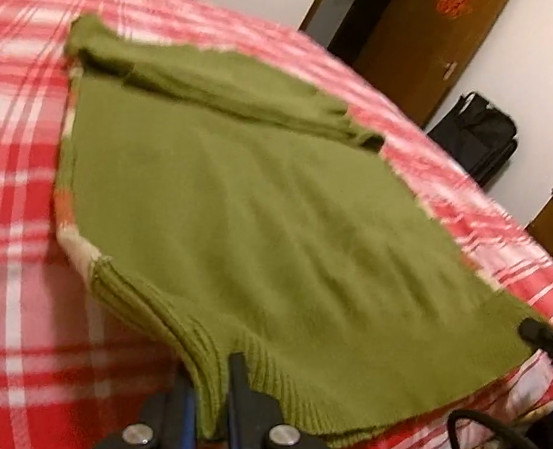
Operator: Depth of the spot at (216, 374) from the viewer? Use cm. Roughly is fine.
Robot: ~10 centimetres
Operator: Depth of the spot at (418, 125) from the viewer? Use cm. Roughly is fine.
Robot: ~257 centimetres
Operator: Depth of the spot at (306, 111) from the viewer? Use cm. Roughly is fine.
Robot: ~46 centimetres
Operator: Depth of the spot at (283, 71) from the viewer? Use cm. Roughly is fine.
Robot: ~57 centimetres
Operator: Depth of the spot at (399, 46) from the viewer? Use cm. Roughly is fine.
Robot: ~267 centimetres
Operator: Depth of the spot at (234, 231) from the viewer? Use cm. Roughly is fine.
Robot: ~22 centimetres
